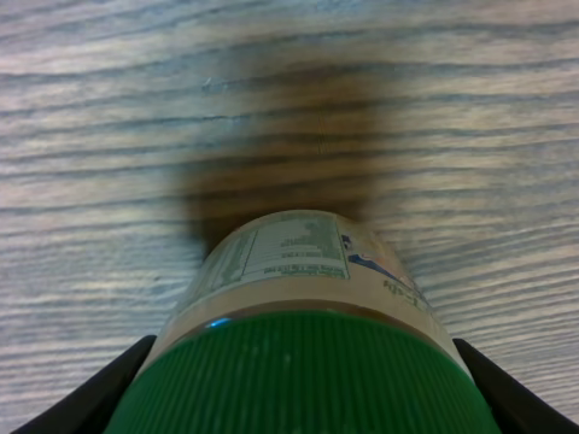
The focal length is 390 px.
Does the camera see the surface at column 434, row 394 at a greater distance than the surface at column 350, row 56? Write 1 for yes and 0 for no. 0
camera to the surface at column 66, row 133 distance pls 110 millimetres
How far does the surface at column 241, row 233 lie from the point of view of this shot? 112 millimetres
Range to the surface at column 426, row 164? 112 millimetres
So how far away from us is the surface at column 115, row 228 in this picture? 121 millimetres
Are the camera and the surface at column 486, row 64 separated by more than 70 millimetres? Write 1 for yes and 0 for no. 1
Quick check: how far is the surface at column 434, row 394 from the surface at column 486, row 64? 87 millimetres
